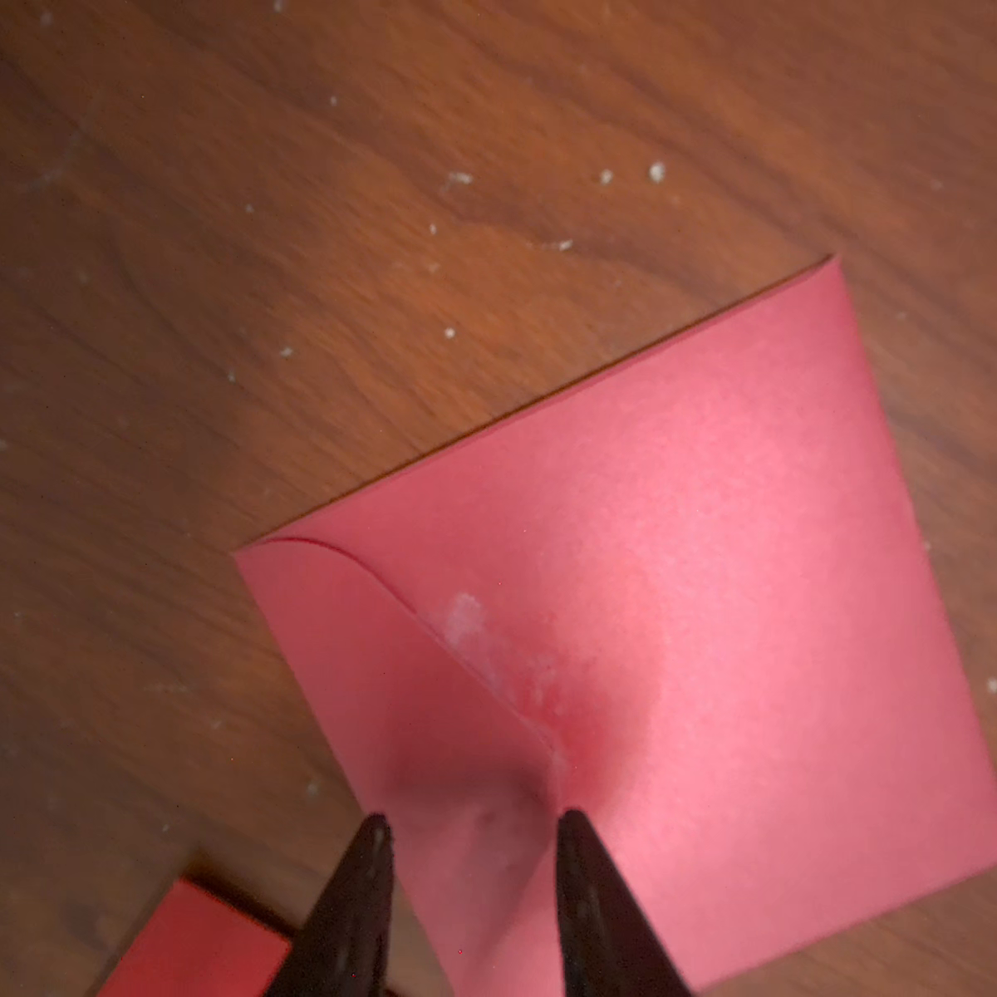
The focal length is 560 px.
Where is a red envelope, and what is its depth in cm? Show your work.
Location: (621, 614)
Edges: (533, 406), (792, 949)
Span in pixels = √((792 − 533)² + (949 − 406)²) = 602 px
Physical span ≈ 11.2 cm
Depth = focal length × physical span ÷ span in pixels = 560 × 11.2 ÷ 602 = 10.4 cm
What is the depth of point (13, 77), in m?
0.086
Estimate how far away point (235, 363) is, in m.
0.093
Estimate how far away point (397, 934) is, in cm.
11.2
